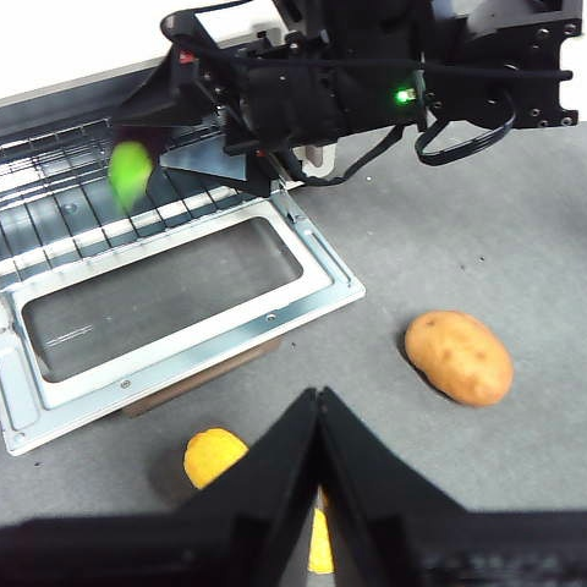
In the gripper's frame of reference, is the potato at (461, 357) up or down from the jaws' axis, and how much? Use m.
down 0.127 metres
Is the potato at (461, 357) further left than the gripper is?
no
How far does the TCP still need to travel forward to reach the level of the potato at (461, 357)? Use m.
0.283 metres
